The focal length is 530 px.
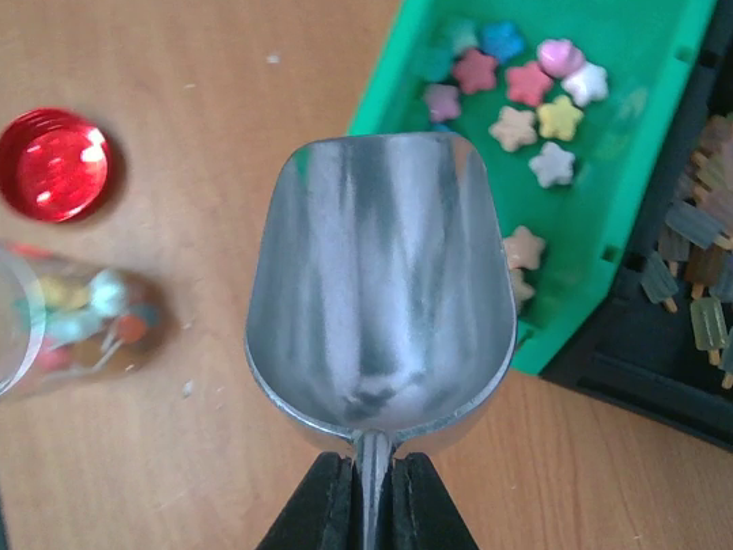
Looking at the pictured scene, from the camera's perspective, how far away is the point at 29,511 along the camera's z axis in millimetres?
288

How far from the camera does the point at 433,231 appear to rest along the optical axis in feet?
0.410

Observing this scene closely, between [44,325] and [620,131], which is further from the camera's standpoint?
[620,131]

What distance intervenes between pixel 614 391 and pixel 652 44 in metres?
0.160

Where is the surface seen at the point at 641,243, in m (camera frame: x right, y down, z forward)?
(0.109, -0.012, 0.210)

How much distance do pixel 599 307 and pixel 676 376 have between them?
10.3cm

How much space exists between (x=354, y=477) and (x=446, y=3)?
0.868 feet

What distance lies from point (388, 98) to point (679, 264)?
0.603 feet

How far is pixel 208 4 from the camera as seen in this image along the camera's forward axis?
1.018 ft

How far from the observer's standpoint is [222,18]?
1.014 ft

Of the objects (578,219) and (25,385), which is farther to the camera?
(578,219)

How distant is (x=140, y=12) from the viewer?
12.25 inches

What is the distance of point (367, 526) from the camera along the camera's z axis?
0.076 metres

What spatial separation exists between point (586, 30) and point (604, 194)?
0.099 meters

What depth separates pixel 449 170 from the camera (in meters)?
0.136

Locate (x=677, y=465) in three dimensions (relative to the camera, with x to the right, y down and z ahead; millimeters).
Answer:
(166, 102, 277)

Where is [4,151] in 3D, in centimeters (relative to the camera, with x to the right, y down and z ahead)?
(-20.1, -6.9, 29.6)

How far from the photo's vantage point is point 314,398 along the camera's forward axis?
0.344 feet

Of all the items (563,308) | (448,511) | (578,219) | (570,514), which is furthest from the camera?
(570,514)

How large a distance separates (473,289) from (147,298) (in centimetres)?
22.7

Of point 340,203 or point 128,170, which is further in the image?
point 128,170

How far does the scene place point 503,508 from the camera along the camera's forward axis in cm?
27.9

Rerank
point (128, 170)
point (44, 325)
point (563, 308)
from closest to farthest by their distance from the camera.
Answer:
point (44, 325) < point (563, 308) < point (128, 170)
